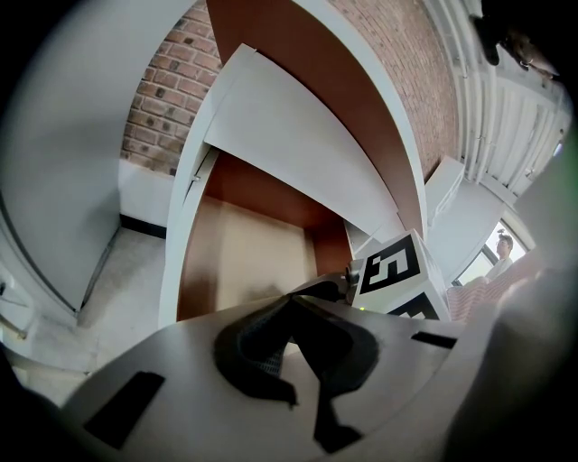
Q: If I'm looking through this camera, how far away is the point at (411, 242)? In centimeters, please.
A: about 9.9 centimeters
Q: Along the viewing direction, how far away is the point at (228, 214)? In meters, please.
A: about 0.228 meters
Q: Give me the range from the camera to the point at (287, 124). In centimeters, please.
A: about 9.3 centimeters
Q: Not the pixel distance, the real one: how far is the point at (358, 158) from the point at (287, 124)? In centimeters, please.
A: about 8.7 centimeters
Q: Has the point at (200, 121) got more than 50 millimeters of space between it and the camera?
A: yep
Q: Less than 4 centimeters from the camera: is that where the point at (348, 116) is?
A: nope
